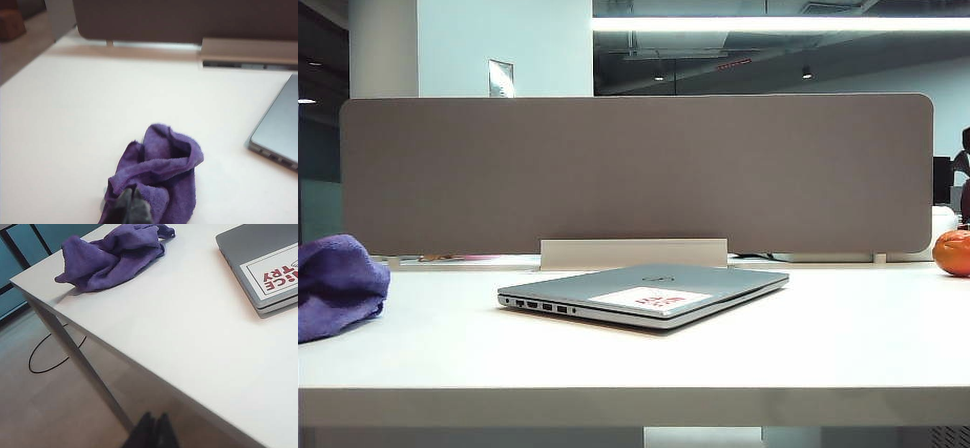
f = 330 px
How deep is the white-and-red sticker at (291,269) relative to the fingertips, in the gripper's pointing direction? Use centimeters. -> 28.0 centimetres
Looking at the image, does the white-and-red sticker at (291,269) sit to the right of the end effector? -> yes
